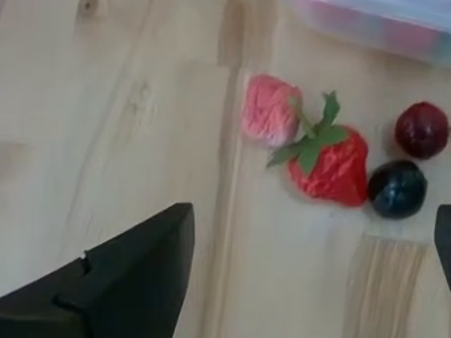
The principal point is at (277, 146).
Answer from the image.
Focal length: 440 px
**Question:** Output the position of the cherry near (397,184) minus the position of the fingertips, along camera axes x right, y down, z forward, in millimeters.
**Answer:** (36, -5, 59)

